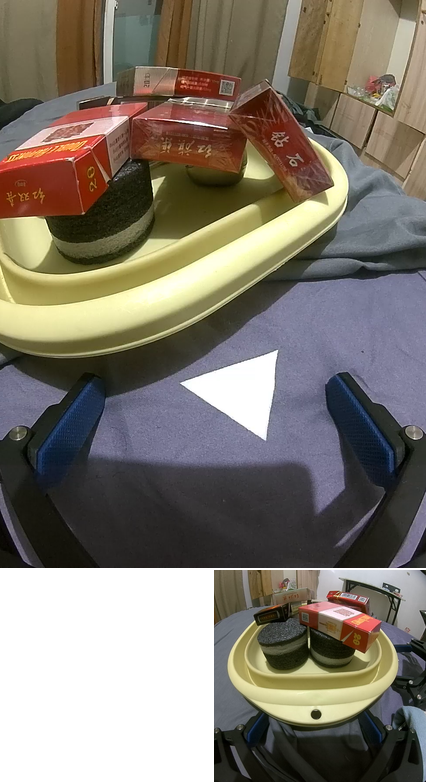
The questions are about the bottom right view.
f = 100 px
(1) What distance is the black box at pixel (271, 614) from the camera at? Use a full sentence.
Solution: The range from the camera to the black box at pixel (271, 614) is 11.3 cm.
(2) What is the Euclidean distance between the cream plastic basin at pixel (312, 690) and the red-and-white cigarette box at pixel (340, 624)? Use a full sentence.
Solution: The Euclidean distance from the cream plastic basin at pixel (312, 690) to the red-and-white cigarette box at pixel (340, 624) measures 6.9 cm.
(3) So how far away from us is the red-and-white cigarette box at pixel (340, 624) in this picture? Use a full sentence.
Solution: The camera is separated from the red-and-white cigarette box at pixel (340, 624) by 8.7 cm.
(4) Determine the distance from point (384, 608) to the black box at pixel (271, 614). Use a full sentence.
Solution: The 3D distance between point (384, 608) and the black box at pixel (271, 614) comes to 239.3 cm.
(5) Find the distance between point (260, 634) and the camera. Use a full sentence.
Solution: Point (260, 634) is at a depth of 10.6 cm.
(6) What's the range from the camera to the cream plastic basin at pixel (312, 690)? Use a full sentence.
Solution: The cream plastic basin at pixel (312, 690) lies at roughly 7.4 cm from the camera.
